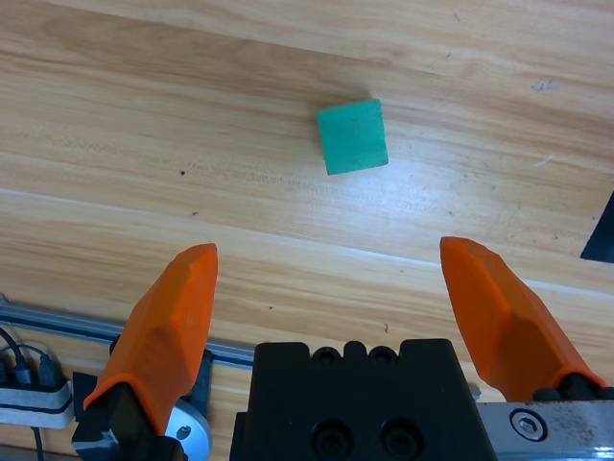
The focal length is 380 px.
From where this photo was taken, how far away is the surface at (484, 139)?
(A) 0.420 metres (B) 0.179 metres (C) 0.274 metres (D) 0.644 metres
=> (C)
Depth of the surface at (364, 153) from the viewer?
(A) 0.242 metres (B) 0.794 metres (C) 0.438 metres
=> (A)
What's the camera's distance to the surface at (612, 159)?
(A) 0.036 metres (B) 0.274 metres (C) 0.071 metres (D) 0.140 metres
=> (B)
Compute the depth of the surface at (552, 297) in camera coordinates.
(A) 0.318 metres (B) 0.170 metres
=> (A)
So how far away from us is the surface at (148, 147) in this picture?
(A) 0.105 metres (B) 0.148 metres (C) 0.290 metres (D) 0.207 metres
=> (C)
